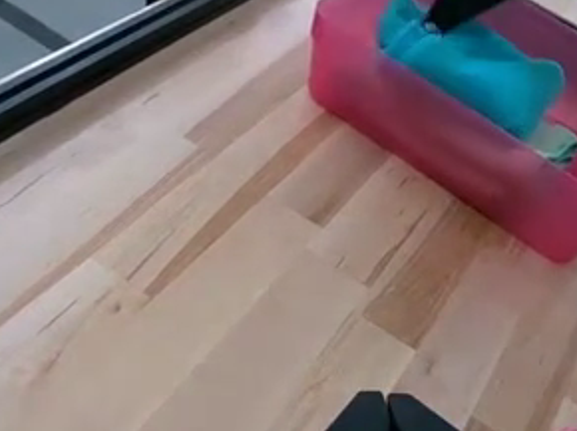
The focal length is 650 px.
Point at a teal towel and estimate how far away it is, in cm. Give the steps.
Position in the image: (506, 82)
Opposite edges: (388, 5), (547, 107)
Size in pixels = √((547 - 388)² + (107 - 5)²) = 189 px
Physical size ≈ 13.4 cm
Depth = focal length · physical size / size in pixels = 650 · 13.4 / 189 = 46.1 cm
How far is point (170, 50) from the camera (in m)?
0.476
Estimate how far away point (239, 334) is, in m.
0.347
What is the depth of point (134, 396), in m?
0.311
